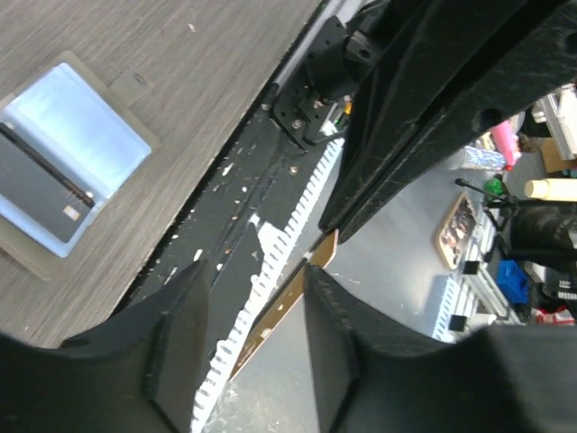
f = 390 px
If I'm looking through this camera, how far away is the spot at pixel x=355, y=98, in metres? 0.201
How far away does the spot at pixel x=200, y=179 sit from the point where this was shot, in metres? 0.377
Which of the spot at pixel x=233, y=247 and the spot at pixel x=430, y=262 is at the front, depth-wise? spot at pixel x=233, y=247
